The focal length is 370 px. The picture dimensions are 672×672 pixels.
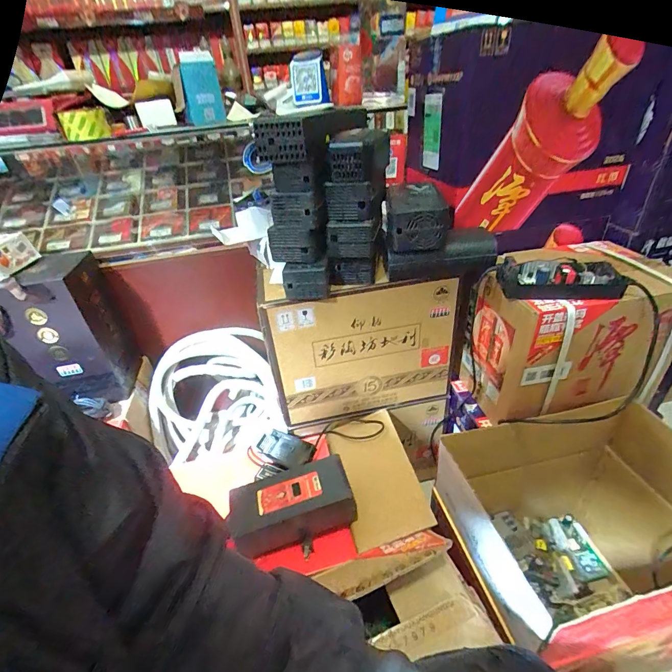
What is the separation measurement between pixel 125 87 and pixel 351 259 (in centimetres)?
177.6

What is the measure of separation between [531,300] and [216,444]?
976 mm

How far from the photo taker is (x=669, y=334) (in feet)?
2.058

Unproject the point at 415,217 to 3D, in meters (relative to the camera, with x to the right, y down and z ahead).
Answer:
(0.125, -0.187, 0.580)

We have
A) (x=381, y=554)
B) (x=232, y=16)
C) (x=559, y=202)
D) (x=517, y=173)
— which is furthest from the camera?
(x=232, y=16)

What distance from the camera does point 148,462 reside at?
312mm

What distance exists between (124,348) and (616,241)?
121.2cm

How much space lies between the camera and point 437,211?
575 mm

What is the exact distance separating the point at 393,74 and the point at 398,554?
0.944 m

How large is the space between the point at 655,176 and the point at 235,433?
1219 millimetres

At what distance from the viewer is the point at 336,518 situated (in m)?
0.634

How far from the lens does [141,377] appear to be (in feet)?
3.487

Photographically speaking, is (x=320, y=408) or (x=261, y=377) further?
(x=261, y=377)

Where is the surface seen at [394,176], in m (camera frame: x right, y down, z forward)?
(0.140, -0.379, 0.873)

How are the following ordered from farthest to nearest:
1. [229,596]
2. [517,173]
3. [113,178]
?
[113,178]
[517,173]
[229,596]

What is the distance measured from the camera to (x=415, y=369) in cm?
78.9

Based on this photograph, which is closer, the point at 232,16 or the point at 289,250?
the point at 289,250

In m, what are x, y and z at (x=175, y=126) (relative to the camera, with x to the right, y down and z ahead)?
(-0.370, -0.483, 0.849)

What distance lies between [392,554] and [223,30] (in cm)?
200.4

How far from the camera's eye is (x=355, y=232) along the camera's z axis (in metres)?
0.600

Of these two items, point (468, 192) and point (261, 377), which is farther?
point (261, 377)

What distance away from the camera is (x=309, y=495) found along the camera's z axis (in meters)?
0.624

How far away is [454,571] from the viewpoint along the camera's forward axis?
0.571 meters
